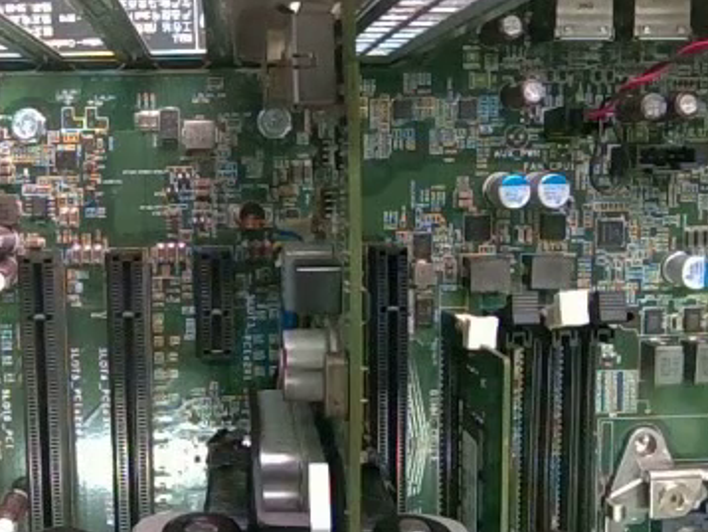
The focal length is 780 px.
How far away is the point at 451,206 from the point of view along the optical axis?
0.637ft

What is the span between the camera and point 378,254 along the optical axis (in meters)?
0.184

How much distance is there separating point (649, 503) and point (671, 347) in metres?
0.040

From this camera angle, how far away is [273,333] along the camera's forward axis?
0.624 ft

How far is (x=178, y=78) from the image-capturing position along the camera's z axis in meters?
0.179

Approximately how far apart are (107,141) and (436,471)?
0.114 metres

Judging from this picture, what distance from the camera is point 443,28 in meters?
0.141

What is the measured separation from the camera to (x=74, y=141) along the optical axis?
176 mm

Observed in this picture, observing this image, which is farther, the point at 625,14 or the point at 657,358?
the point at 657,358

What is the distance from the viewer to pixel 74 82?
0.573 ft

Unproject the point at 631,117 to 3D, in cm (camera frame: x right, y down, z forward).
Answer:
(6.5, -3.5, 19.2)

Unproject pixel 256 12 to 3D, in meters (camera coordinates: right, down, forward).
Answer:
(-0.015, -0.040, 0.119)

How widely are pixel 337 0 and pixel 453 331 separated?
0.321ft

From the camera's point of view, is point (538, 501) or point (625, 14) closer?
point (625, 14)

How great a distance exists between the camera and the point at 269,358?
19.1 centimetres

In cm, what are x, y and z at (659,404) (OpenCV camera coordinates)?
(7.6, 3.5, 20.9)

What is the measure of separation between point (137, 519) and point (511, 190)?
0.393 ft

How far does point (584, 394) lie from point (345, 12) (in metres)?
0.125

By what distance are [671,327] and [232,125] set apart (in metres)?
0.121

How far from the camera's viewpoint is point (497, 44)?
18.9cm

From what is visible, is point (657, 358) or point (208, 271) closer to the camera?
point (208, 271)
